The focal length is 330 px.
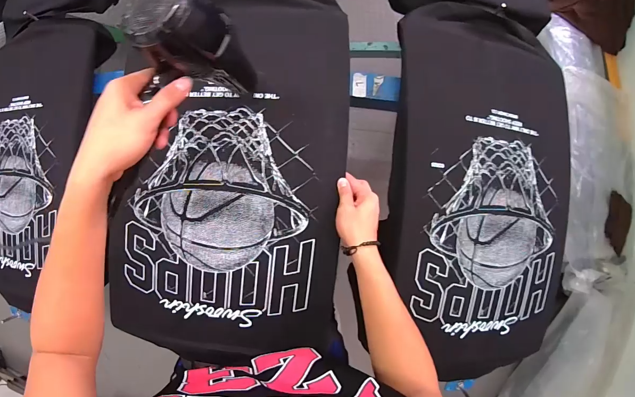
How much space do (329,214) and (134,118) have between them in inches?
13.36

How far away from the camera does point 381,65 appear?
1.208m

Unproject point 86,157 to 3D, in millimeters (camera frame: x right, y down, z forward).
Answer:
(-195, -36, 227)

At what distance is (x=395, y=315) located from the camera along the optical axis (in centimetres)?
42.4

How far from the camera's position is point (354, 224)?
465mm

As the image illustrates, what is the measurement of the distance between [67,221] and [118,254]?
1.052 feet

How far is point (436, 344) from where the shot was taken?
0.537 meters

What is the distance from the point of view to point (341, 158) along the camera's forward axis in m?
0.522

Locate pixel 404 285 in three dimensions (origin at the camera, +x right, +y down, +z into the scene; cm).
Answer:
(15.2, 14.4, 53.1)

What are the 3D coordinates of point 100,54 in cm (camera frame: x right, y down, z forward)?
(-45.2, -32.2, 54.3)

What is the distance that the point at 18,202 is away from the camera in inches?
19.26

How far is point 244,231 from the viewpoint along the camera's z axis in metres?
0.517

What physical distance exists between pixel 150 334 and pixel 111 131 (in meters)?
0.451

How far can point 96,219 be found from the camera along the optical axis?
0.248m

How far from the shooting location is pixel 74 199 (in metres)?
0.226
